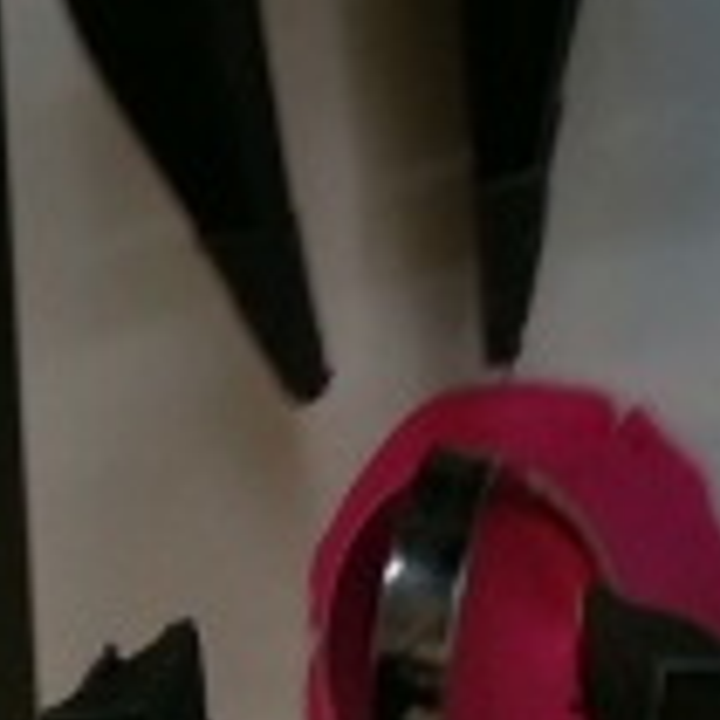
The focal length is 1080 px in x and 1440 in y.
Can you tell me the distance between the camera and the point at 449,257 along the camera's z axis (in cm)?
25.3

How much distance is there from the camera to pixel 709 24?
24.6 cm

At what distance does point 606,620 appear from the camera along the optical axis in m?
0.133

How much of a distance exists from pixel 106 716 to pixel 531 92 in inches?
4.35

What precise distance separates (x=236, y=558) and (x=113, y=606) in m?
0.034

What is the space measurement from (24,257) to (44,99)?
0.033 m

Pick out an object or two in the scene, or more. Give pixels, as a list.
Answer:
- cutter (442, 606)

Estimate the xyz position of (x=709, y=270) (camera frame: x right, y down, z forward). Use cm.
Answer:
(7.5, -1.4, 23.6)

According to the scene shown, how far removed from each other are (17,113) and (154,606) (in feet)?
0.363

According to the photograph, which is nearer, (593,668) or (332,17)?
(593,668)

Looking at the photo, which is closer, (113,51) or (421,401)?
(113,51)

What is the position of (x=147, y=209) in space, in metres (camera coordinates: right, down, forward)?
(-0.055, -0.028, 0.279)

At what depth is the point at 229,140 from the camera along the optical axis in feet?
0.598

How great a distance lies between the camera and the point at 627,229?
24.3 cm

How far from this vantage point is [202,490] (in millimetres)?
261

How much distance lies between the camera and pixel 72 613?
0.869 feet

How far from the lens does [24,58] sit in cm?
29.9
